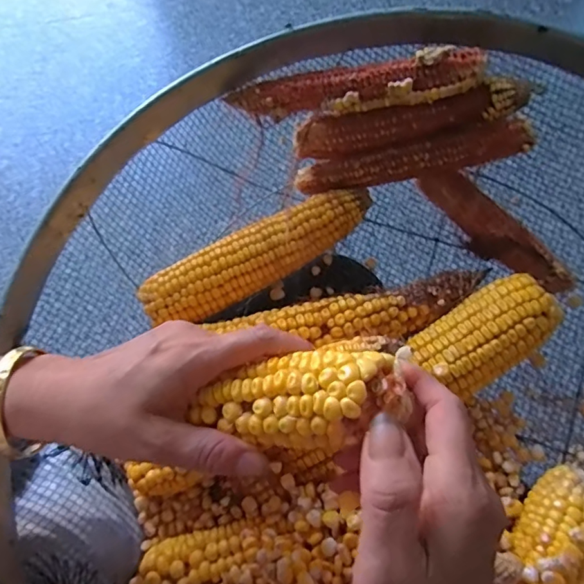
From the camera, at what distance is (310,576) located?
0.275 m

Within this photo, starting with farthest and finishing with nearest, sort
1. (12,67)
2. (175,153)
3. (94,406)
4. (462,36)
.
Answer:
(12,67) → (175,153) → (462,36) → (94,406)

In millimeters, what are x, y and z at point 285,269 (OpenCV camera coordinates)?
(-5, -17, 366)

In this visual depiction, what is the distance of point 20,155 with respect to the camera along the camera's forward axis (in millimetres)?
848

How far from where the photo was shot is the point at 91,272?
360 millimetres

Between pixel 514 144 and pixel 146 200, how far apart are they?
0.273 meters

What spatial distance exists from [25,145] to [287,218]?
28.05 inches

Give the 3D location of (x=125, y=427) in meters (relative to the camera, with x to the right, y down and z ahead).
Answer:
(-0.079, 0.064, 0.227)

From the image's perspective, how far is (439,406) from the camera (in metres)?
0.216

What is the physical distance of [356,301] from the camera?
34.1cm

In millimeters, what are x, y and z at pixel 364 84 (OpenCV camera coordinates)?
(51, -146, 337)

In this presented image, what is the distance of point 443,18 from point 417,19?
17mm

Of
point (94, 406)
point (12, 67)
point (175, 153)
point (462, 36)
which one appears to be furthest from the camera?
point (12, 67)

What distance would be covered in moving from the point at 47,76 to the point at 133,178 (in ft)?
2.335

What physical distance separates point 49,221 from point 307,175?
19.4cm

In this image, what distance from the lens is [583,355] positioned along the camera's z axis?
0.346m

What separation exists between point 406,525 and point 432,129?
275 millimetres

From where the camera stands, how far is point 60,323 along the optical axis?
1.132ft

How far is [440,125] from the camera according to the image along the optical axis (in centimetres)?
34.7

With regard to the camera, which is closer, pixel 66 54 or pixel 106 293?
pixel 106 293

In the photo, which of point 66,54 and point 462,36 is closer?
point 462,36

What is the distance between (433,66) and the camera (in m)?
0.322

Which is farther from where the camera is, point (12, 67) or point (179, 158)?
point (12, 67)
